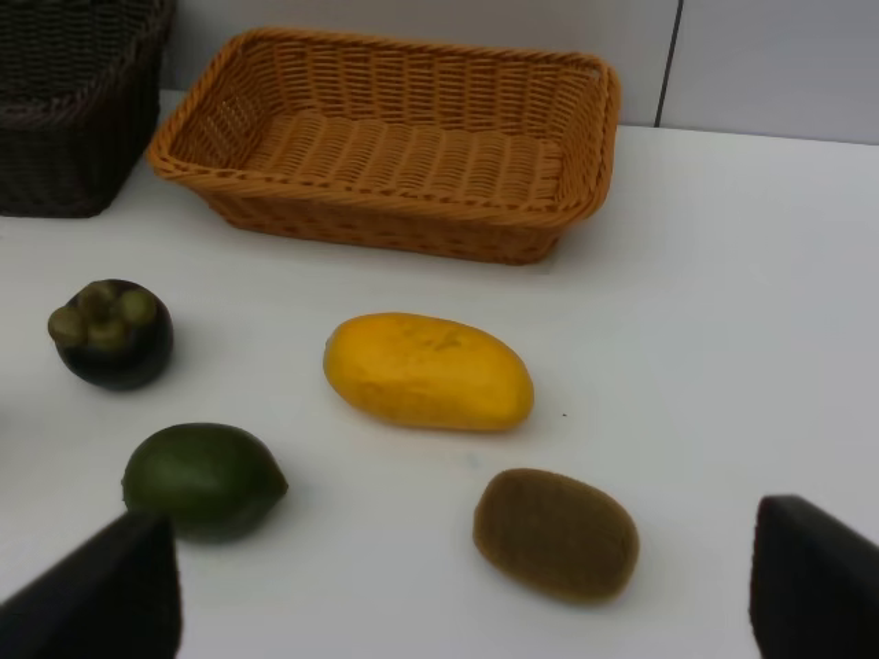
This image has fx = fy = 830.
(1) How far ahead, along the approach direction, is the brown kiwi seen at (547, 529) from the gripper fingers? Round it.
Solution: Roughly 22 cm.
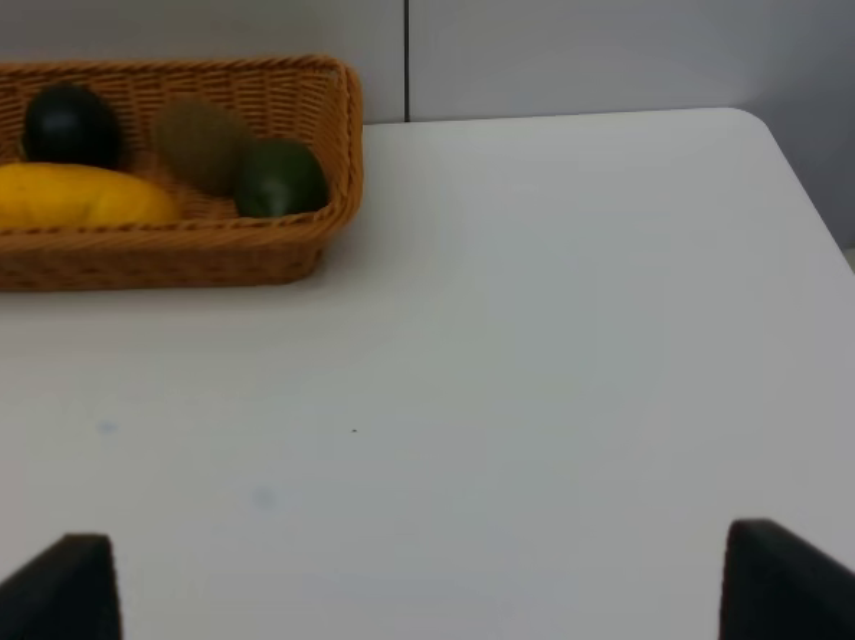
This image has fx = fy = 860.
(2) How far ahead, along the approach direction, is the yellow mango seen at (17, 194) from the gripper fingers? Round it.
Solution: Roughly 39 cm.
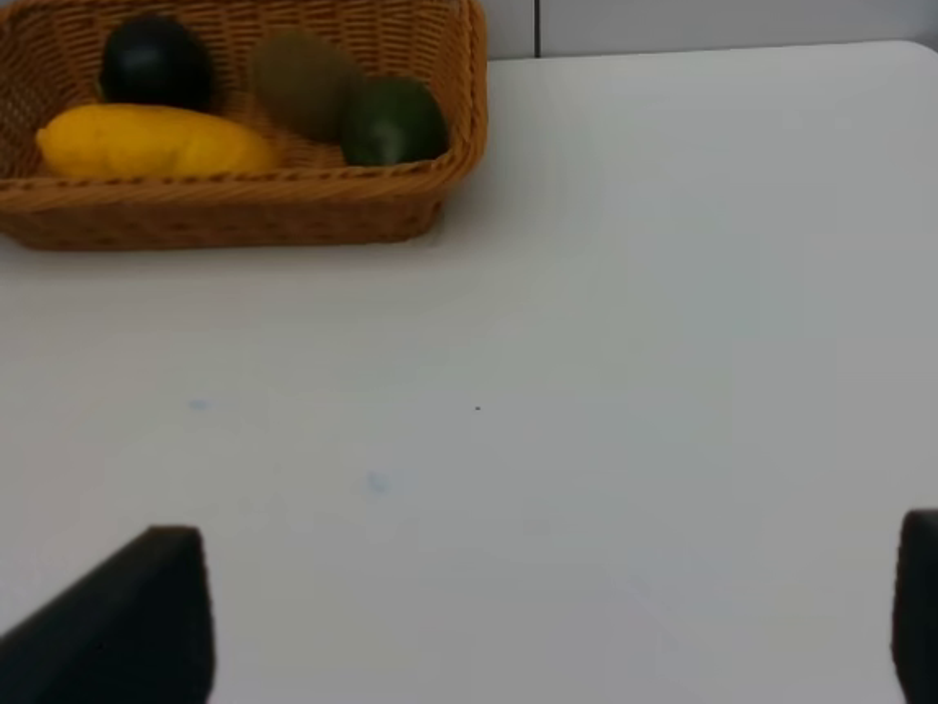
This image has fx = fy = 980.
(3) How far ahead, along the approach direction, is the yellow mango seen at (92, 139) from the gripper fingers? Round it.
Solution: Roughly 39 cm.
